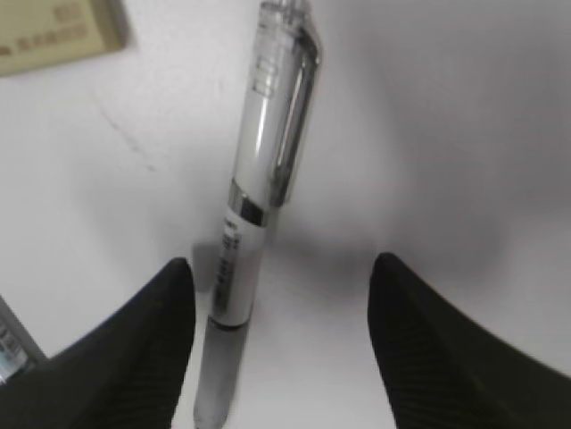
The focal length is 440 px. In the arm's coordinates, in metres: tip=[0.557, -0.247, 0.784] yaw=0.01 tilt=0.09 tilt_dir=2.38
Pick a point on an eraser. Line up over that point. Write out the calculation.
Eraser: pixel (42, 31)
Where the gripper would land: (283, 276)
Error right in the picture: about -0.052 m
Error up in the picture: about 0.066 m
Picture right, in the arm's axes = (cos(yaw), sin(yaw)) = (cos(0.01), sin(0.01)) = (1.000, 0.010)
Picture up, in the arm's axes = (-sin(yaw), cos(yaw)) = (-0.010, 1.000)
Move = error right * picture right + error up * picture up = -0.052 * (1.000, 0.010) + 0.066 * (-0.010, 1.000) = (-0.053, 0.065) m
New position = tip + move = (0.557, -0.247) + (-0.053, 0.065) = (0.504, -0.182) m
Length of the move = sqrt((-0.053)^2 + 0.065^2) = 0.084 m
Lined up to begin with (within 0.02 m)? 0.084 >= 0.02, so no
